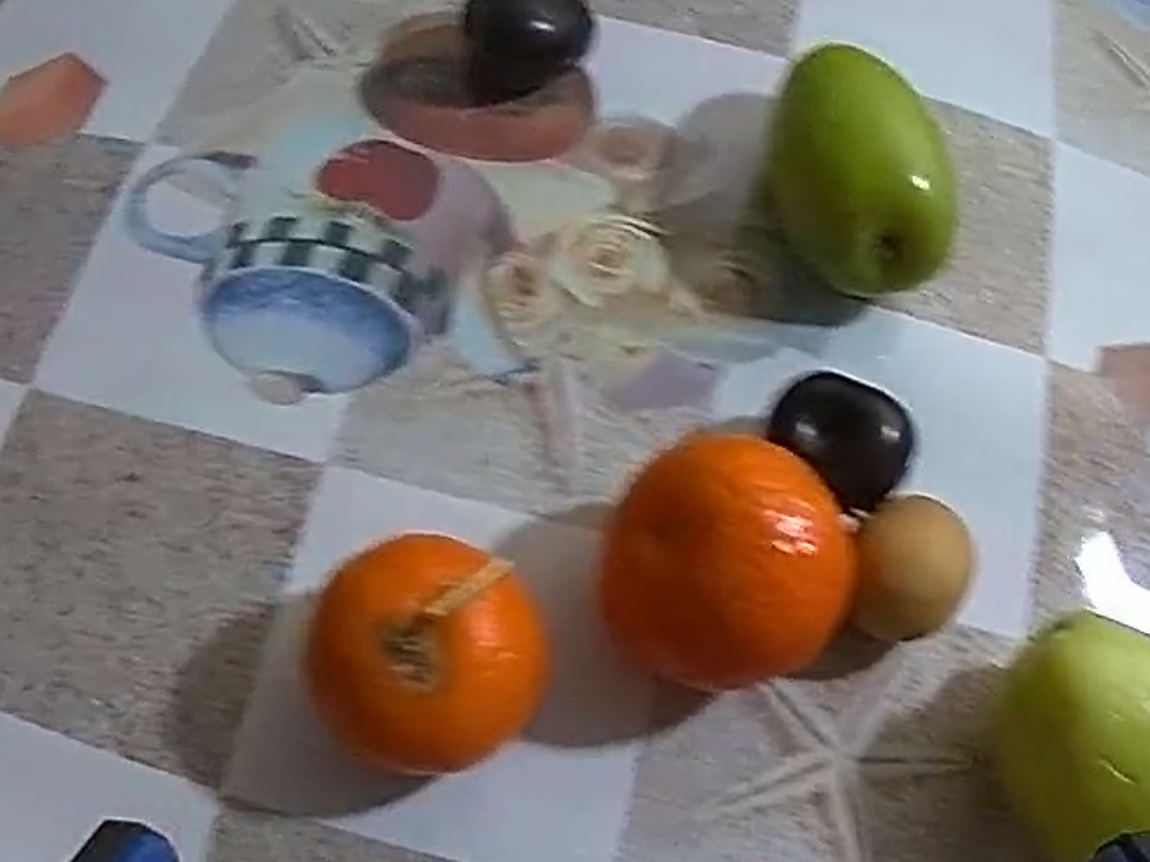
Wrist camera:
Poking the orange at 725,549 so it drifts toward the green apple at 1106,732: left or right side, as the camera sees it? Format: JSON
Answer:
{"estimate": "left"}
From the camera's perspective, is 'to the left of the orange at 725,549' a wrong description of where the green apple is? Format: JSON
Answer:
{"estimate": "yes"}
